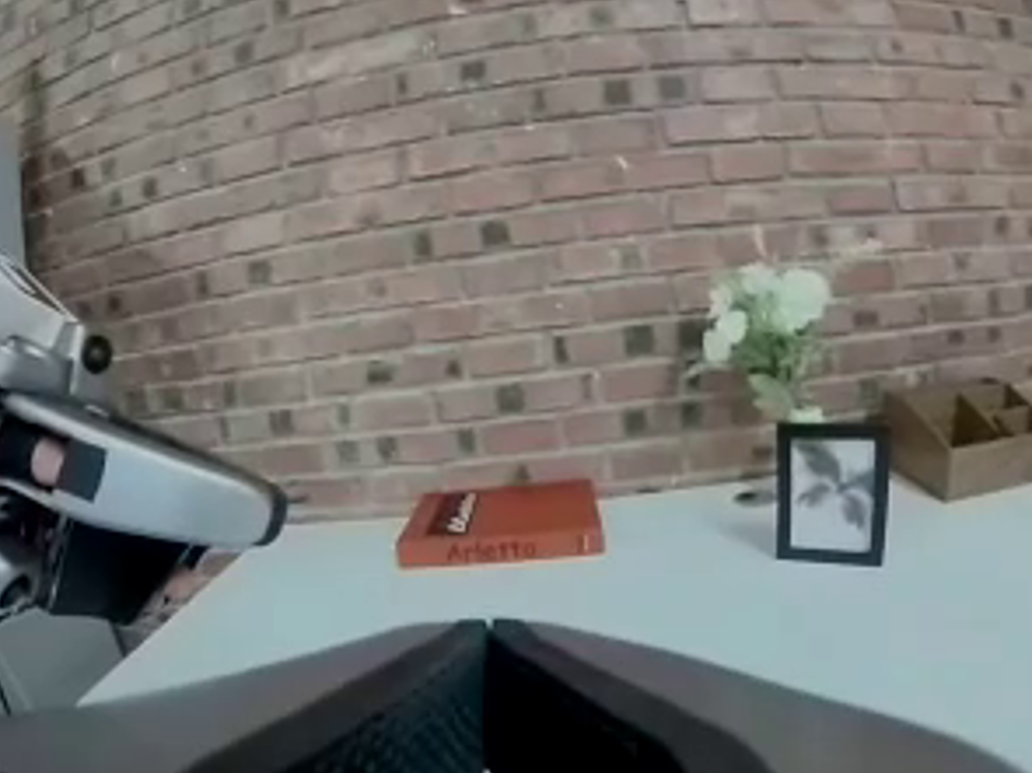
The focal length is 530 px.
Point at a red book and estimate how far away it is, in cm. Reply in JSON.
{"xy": [502, 519], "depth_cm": 66.2}
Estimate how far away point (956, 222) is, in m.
0.661
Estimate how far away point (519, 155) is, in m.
0.707
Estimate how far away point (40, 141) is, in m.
0.759
